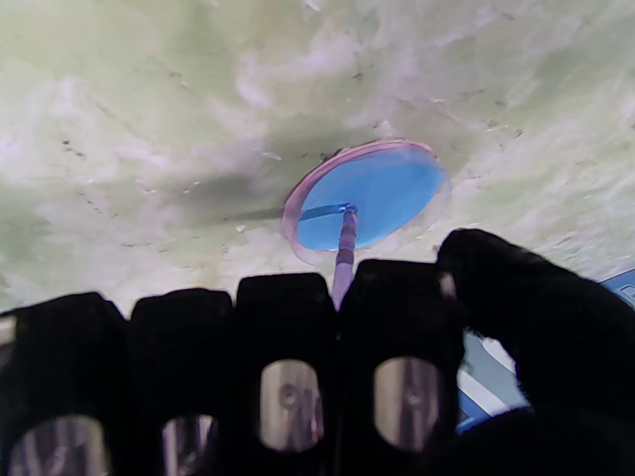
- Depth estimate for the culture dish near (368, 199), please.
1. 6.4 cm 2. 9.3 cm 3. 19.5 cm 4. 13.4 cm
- 3
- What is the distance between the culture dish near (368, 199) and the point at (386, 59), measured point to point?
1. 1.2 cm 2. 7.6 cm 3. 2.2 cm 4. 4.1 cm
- 2
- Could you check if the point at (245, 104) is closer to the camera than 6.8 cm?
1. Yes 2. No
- 2
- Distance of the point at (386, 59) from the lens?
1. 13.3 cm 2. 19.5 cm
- 1
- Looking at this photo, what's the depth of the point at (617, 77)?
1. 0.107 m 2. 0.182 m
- 2
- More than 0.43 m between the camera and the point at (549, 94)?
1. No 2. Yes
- 1
